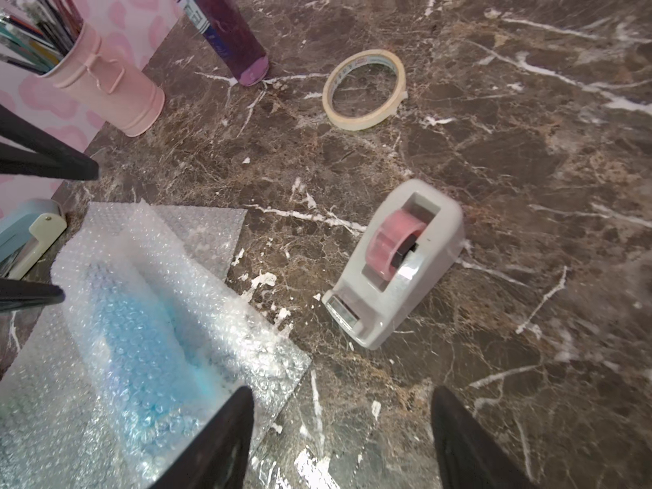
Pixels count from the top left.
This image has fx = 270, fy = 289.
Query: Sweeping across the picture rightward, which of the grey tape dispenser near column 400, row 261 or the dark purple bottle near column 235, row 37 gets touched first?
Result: The dark purple bottle.
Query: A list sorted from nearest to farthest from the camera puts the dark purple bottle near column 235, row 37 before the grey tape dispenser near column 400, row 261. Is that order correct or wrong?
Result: Wrong.
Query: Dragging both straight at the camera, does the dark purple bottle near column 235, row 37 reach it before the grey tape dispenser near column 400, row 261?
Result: No.
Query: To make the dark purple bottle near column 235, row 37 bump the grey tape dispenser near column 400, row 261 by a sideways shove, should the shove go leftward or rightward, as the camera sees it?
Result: Rightward.
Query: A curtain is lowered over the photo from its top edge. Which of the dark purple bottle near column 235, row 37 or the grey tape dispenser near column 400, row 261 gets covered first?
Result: The dark purple bottle.
